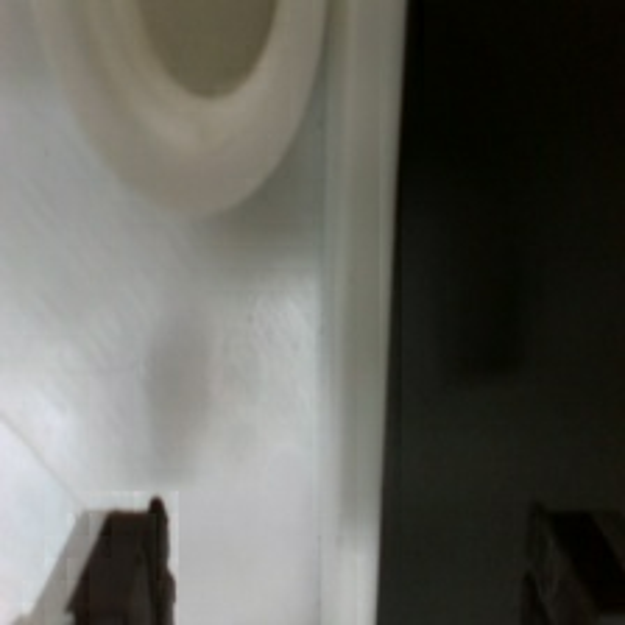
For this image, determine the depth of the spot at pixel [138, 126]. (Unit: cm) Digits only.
8.7

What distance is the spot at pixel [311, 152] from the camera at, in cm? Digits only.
9.4

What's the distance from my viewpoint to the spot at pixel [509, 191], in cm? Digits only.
9.8

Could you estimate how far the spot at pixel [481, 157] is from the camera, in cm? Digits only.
9.6

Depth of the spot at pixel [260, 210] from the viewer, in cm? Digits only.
9.6

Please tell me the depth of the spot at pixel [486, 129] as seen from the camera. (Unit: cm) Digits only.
9.5

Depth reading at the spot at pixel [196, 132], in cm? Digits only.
8.9

